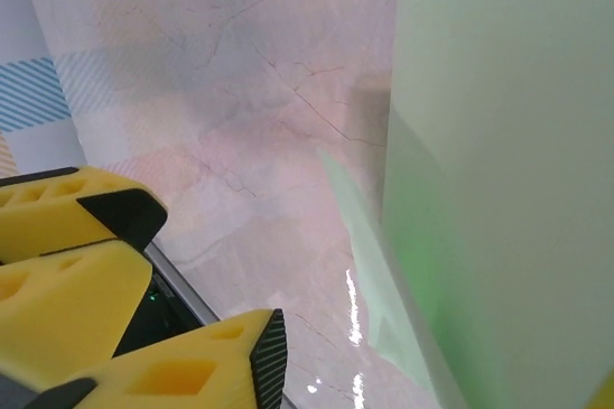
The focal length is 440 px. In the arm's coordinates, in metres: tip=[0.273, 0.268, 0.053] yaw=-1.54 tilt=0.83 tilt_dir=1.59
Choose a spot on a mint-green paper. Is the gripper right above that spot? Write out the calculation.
Mint-green paper: pixel (551, 197)
Where the gripper would land: (474, 248)
Error right in the image ≈ 0.018 m
Error up in the image ≈ 0.023 m
Image right, in the arm's axes = (cos(yaw), sin(yaw)) = (cos(-1.54), sin(-1.54)) = (0.031, -1.000)
Image up, in the arm's axes = (-sin(yaw), cos(yaw)) = (1.000, 0.031)
Move = error right × image right + error up × image up = 0.018 × (0.031, -1.000) + 0.023 × (1.000, 0.031) = (0.024, -0.017) m
Goal = tip + move = (0.273, 0.268) + (0.024, -0.017) = (0.297, 0.251) m
Distance to move = √(0.024² + (-0.017)²) = 0.029 m
Lined up (within 0.02 m)? 0.029 ≥ 0.02, so no
